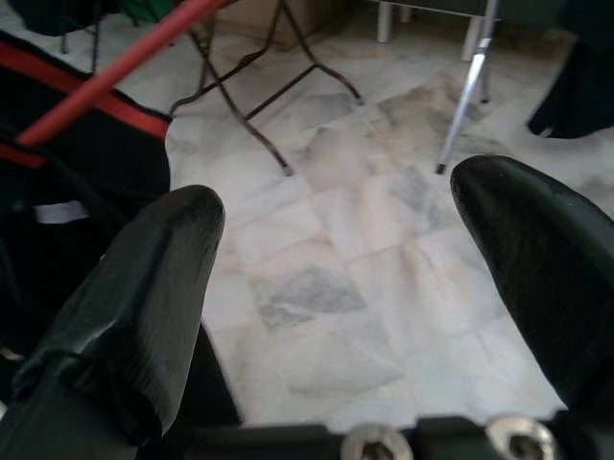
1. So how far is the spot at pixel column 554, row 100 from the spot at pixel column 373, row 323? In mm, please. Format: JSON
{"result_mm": 738}
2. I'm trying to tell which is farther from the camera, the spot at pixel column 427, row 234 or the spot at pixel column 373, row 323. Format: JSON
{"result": "spot at pixel column 427, row 234"}
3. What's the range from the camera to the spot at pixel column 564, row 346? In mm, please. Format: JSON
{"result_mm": 69}
